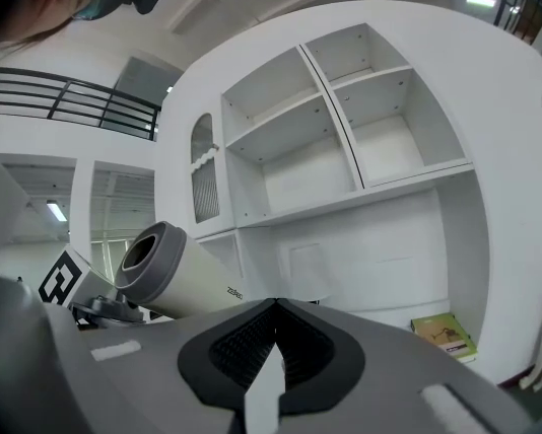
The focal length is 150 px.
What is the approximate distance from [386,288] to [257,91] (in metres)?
1.018

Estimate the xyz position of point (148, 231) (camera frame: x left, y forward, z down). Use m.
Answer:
(0.107, 0.115, 0.011)

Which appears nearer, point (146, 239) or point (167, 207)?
point (146, 239)

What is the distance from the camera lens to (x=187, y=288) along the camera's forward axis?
0.328 ft

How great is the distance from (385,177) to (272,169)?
52.0cm

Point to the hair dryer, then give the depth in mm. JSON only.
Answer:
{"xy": [176, 269], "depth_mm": 94}

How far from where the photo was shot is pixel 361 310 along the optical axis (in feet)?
1.614

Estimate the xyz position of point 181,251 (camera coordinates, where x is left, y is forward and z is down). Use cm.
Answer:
(6.6, 10.3, 2.5)

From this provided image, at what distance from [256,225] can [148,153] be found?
213.3 cm

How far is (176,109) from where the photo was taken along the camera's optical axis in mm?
1493

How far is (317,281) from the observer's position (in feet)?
1.468

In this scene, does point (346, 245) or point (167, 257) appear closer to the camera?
point (167, 257)

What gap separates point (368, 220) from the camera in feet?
1.684

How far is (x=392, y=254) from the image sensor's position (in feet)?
1.505

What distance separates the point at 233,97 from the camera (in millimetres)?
637

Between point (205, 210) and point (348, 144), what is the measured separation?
1.813 ft

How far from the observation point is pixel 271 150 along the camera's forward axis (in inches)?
25.40

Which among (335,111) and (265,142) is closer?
(335,111)
